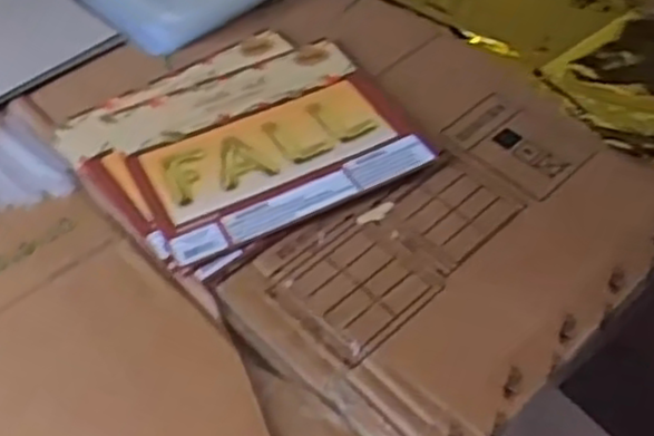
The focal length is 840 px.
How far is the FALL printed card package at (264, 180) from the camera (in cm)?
58.8
